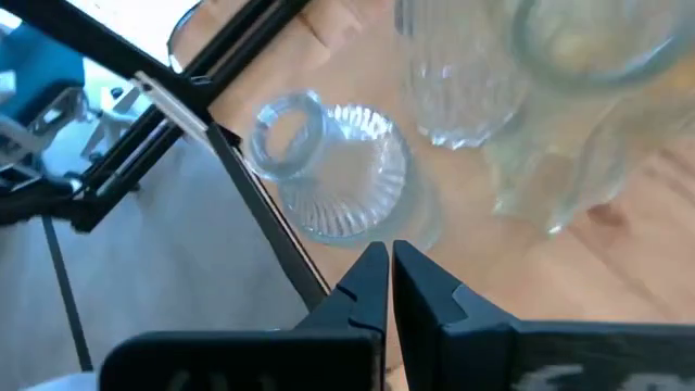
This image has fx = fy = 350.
How far is the surface at (299, 48) from where the picture was taken?
[A] 0.48 meters
[B] 0.25 meters
Answer: [A] 0.48 meters
Of the surface at (154, 174) and the surface at (485, 316), which has the smaller depth?
[A] the surface at (485, 316)
[B] the surface at (154, 174)
Answer: [A] the surface at (485, 316)
Depth order question: does the surface at (103, 172) come after the surface at (129, 292) going away from the camera?
[A] Yes
[B] No
Answer: [B] No
What distance is the surface at (161, 260) from the camera at?
[A] 0.78 meters
[B] 3.29 meters
[C] 1.60 meters
Answer: [C] 1.60 meters
Depth of the surface at (112, 85) from the viewer?
[A] 2.62 meters
[B] 1.26 meters
[C] 0.88 meters
[D] 1.82 meters
Answer: [D] 1.82 meters
How far does the surface at (161, 260) sit from the surface at (129, 292)?
[A] 0.50 meters
[B] 0.23 meters
Answer: [B] 0.23 meters
Give an estimate of the distance between the surface at (485, 316) and the surface at (299, 48).
[A] 0.32 meters
[B] 0.75 meters
[C] 0.49 meters
Answer: [C] 0.49 meters
